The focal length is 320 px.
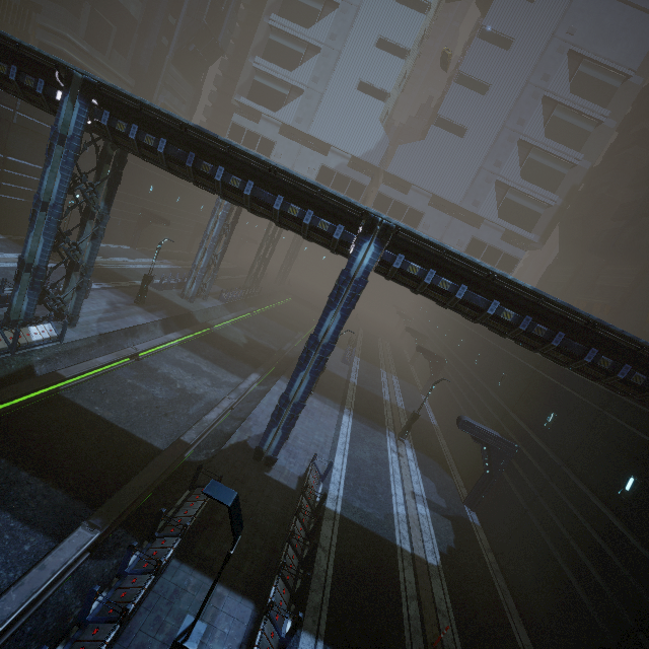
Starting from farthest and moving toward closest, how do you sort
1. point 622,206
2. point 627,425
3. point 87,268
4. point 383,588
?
point 622,206
point 87,268
point 627,425
point 383,588

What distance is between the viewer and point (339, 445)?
1958cm

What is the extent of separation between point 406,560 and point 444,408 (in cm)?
1950

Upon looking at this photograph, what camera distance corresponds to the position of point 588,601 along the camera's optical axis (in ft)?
38.1

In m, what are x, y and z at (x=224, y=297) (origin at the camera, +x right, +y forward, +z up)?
(-10.95, 35.56, 2.95)

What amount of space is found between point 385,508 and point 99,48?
57.8 metres

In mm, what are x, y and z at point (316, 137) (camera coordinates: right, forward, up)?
(-1158, 49406, 28486)

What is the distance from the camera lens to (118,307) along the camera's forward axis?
23.0 metres

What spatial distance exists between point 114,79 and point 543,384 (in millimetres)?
58163

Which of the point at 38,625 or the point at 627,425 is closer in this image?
the point at 38,625

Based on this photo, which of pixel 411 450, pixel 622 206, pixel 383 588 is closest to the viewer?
pixel 383 588

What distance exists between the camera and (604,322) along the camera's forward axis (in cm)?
1143

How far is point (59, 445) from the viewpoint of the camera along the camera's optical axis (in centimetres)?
1266

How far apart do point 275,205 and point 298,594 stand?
13.4 metres

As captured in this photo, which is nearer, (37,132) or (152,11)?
(37,132)

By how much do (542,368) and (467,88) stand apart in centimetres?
4498

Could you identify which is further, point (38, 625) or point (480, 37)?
point (480, 37)

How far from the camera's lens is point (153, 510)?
38.3 feet

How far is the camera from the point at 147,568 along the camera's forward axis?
8.70m

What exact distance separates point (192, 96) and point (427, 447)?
61.9 metres

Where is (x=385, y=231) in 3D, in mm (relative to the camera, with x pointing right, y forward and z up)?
(2387, 12625, 3610)

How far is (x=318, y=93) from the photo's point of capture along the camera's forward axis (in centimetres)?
4884

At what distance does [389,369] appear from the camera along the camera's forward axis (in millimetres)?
40875
